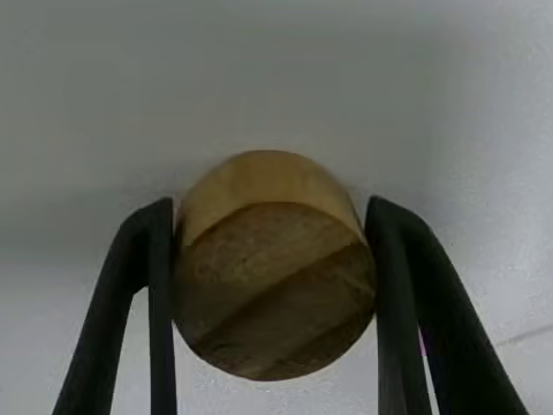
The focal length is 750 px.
To pick up the small tan wooden puck, how wide is it across?
Roughly 2.9 centimetres
Estimate the camera's range to the small tan wooden puck.
Roughly 10.9 centimetres
